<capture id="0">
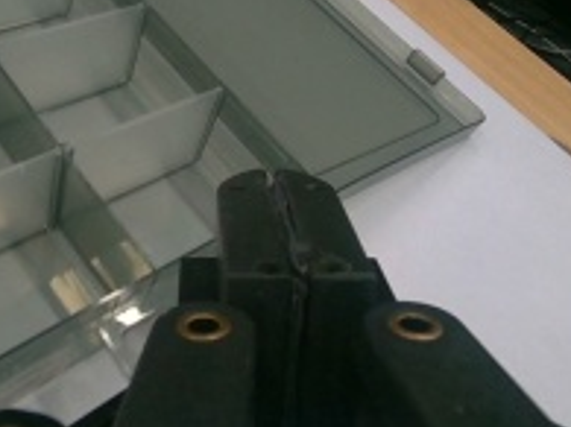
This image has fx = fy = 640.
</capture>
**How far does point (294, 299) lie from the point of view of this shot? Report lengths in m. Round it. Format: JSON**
{"answer_m": 0.08}

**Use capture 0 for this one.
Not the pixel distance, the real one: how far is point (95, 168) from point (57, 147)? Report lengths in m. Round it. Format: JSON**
{"answer_m": 0.02}

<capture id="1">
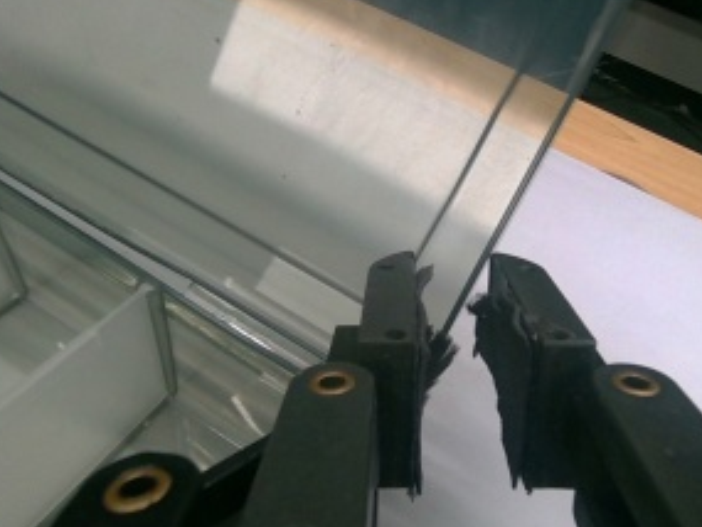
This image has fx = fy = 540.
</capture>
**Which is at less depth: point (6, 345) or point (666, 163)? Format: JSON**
{"answer": "point (6, 345)"}

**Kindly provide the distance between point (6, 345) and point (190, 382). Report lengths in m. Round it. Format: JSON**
{"answer_m": 0.05}

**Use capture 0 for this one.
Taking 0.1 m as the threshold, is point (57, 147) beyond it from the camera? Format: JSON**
{"answer": true}

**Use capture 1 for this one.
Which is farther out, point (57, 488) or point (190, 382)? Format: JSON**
{"answer": "point (190, 382)"}

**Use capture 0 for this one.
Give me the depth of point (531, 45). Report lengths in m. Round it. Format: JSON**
{"answer_m": 1.76}

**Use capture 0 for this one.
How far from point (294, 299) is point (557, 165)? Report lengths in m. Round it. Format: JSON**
{"answer_m": 0.29}

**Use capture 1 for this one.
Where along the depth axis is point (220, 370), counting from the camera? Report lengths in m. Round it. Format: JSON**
{"answer_m": 0.12}

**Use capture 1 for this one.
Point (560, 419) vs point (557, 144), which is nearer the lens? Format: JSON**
{"answer": "point (560, 419)"}

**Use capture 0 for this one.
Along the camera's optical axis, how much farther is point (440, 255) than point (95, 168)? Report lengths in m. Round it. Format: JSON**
{"answer_m": 0.07}

